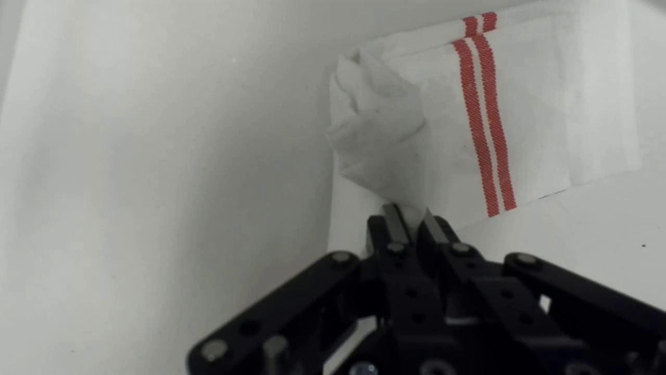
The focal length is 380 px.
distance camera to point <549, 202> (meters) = 0.300
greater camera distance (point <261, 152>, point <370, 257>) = point <261, 152>
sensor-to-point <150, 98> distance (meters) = 0.223
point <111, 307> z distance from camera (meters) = 0.239
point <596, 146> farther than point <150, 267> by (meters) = 0.055
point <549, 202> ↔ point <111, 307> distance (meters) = 0.320
